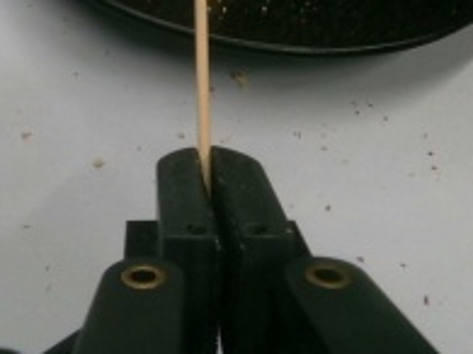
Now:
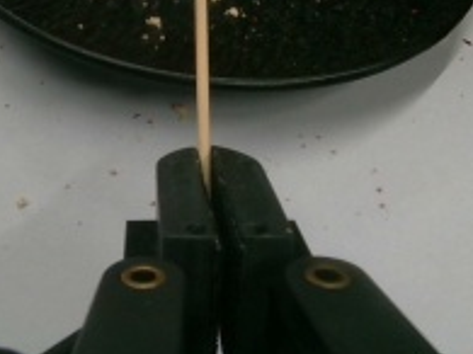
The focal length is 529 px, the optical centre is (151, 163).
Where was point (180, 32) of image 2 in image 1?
[240, 5]
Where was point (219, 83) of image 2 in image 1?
[284, 51]
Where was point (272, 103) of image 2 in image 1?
[325, 73]
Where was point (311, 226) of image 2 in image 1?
[366, 188]
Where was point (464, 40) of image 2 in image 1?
out of view
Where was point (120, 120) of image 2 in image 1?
[183, 88]
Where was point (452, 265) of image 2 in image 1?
out of view
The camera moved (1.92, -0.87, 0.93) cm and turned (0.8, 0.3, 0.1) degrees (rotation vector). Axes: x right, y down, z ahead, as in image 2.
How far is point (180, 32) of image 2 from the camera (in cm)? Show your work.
Same point in image 1: (240, 5)
Lens distortion: small
With the camera's turn undone = (240, 5) rotated by (-0.8, -0.3, -0.1) degrees = (237, 13)
Parallax in x = 237 - 180 = 57 px
Pixels from centre = 237 - 151 = 86 px
Depth = (focal length * move right - pixels from centre * move ahead) / parallax = (529 * 1.92 - 86 * 0.93) / 57 = (1015.68 - 79.98) / 57 = 935.7 / 57 = 16.4 cm
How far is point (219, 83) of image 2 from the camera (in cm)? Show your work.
Same point in image 1: (284, 51)
Lens distortion: small
With the camera's turn undone = (284, 51) rotated by (-0.8, -0.3, -0.1) degrees = (280, 59)
Parallax in x = 280 - 219 = 61 px
Pixels from centre = 280 - 151 = 129 px
Depth = (focal length * move right - pixels from centre * move ahead) / parallax = (529 * 1.92 - 129 * 0.93) / 61 = (1015.68 - 119.97) / 61 = 895.71 / 61 = 14.7 cm
